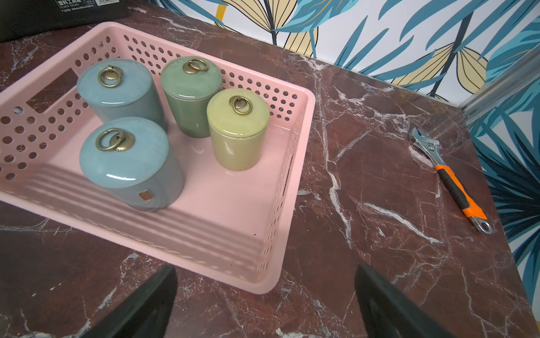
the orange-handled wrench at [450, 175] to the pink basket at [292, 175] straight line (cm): 33.6
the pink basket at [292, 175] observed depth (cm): 21.7
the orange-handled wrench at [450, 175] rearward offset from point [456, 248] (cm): 4.9
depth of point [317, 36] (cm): 46.8
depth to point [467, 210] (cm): 32.2
